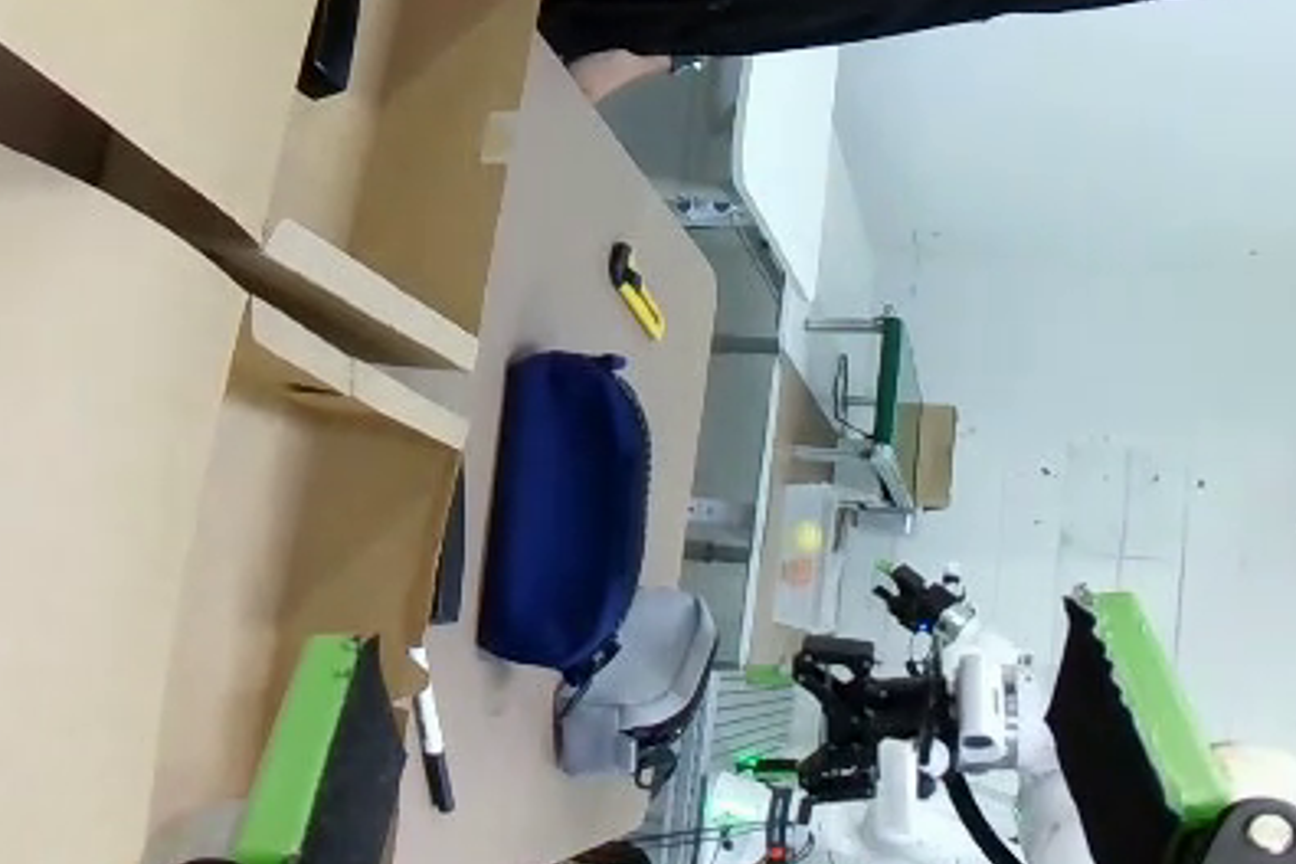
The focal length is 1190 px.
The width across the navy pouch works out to 104 millimeters.
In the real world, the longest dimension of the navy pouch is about 213 millimeters.
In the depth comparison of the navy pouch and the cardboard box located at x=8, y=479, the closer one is the cardboard box.
